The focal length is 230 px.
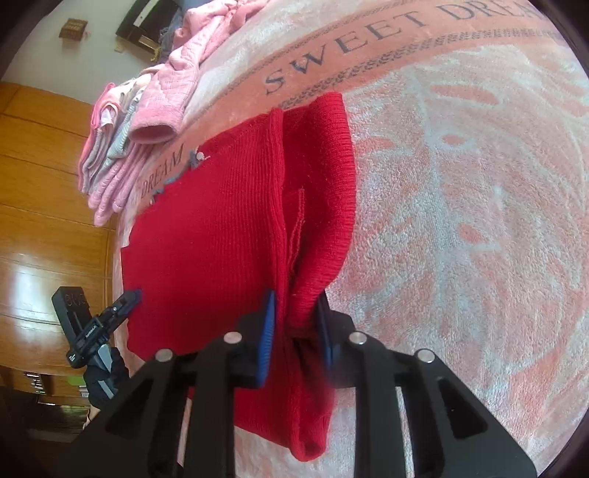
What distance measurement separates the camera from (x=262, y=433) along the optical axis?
0.381ft

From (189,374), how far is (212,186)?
16.0cm

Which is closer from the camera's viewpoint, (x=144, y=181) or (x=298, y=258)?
(x=298, y=258)

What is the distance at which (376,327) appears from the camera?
10.8 cm

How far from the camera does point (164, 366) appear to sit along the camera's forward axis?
0.06 meters

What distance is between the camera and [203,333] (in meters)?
0.16

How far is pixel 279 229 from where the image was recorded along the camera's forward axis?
0.13 metres

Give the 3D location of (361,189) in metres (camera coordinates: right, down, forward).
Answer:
(0.039, -0.030, 0.126)

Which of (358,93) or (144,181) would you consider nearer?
(358,93)

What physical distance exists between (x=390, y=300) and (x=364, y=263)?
25mm

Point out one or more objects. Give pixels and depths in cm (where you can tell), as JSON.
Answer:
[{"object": "sweater", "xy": [206, 239], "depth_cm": 17.5}, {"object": "wooden wall", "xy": [44, 183]}]

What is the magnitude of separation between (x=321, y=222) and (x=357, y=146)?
0.06 meters

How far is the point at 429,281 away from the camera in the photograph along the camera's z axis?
0.314 ft

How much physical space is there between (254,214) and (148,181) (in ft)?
1.28

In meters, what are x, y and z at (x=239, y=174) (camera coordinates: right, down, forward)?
(-0.043, -0.051, 0.164)

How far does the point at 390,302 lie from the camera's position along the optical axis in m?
0.11

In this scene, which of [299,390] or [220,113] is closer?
[299,390]

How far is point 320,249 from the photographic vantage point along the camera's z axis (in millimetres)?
116
